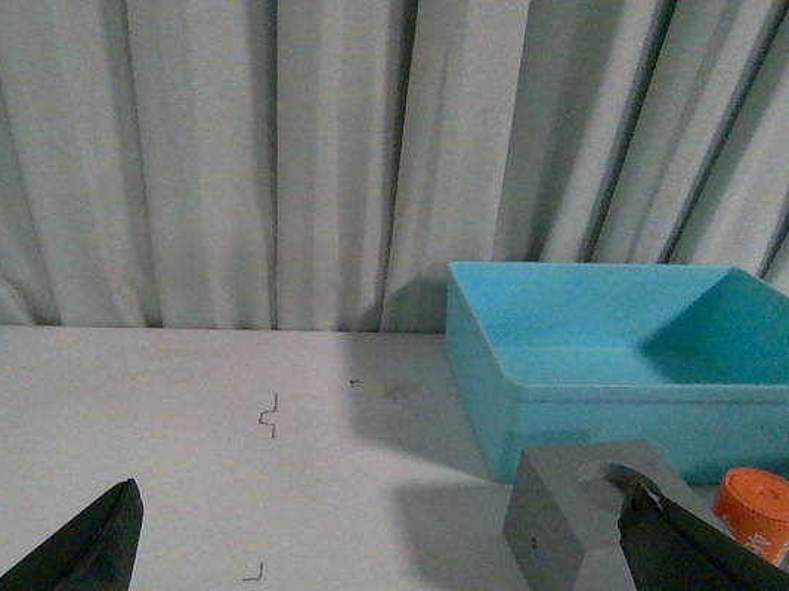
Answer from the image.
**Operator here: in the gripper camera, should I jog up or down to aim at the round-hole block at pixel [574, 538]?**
Down.

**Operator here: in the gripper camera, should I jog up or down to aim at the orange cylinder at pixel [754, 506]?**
Down.

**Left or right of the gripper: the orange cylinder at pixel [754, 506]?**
Right.

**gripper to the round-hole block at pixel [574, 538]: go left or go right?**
Right.

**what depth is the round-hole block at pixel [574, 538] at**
About 12.9 inches.

